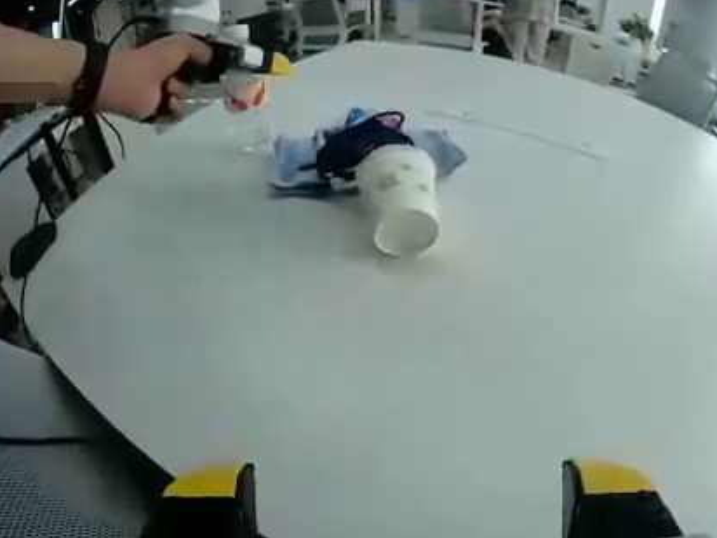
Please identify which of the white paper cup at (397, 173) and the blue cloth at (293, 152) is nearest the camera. The white paper cup
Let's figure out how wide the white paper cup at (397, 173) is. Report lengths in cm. 5.3 centimetres
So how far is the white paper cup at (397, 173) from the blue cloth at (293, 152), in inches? 7.0 inches
